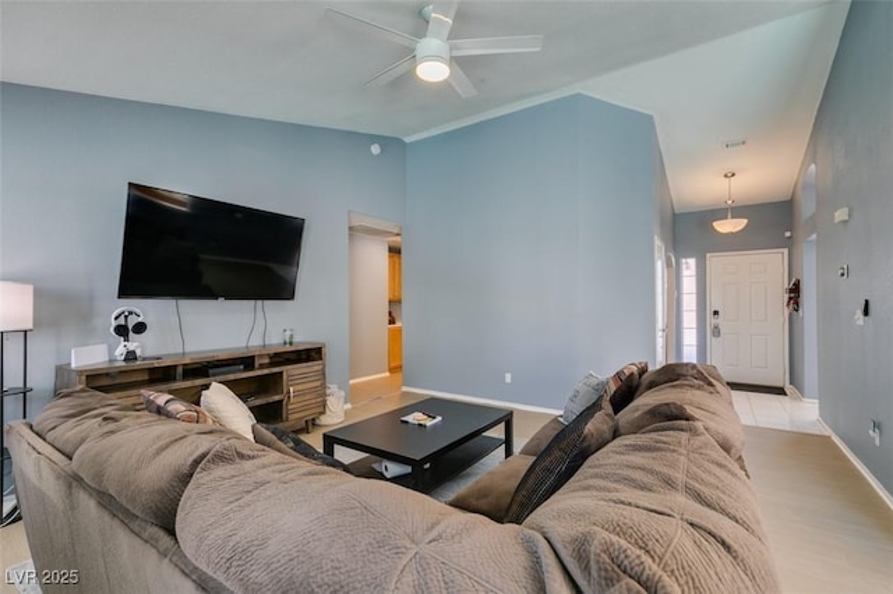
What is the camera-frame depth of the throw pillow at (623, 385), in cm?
196.5
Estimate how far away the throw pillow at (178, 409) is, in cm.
142.6
